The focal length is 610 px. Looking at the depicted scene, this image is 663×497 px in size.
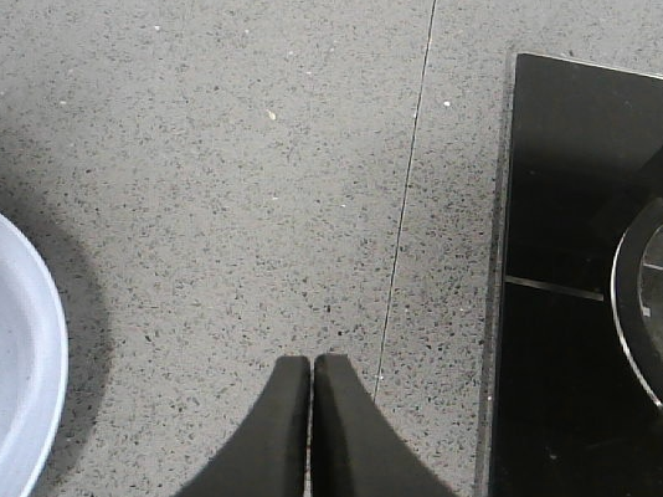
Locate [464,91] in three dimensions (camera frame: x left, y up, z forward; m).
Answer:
(-0.090, 0.105, 0.416)

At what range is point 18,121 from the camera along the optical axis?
373 millimetres

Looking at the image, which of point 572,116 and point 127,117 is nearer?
point 127,117

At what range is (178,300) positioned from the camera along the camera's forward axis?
331 millimetres

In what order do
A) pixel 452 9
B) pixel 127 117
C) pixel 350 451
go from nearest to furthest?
pixel 350 451
pixel 127 117
pixel 452 9

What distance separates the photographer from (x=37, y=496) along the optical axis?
281 millimetres

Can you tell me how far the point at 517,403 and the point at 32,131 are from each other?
31.9 cm

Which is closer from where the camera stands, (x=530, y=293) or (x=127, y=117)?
(x=530, y=293)

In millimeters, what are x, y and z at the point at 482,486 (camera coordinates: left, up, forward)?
(-73, -116, 302)

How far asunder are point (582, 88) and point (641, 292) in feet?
0.497

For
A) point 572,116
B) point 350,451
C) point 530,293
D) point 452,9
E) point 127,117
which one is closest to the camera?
point 350,451

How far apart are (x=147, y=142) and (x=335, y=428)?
12.62 inches

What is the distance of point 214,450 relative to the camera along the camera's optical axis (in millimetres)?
298

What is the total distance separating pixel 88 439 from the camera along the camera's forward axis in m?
0.295

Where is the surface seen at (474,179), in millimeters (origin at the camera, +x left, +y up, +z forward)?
(-89, 43, 384)

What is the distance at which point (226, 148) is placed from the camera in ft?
1.240

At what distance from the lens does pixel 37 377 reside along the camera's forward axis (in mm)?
293

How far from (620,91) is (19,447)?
41.4 cm

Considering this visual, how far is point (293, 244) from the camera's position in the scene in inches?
13.89

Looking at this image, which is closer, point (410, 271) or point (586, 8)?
point (410, 271)

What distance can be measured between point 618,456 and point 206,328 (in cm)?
21.7

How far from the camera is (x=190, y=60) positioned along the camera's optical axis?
40.7cm

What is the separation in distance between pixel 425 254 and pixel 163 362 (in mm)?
157
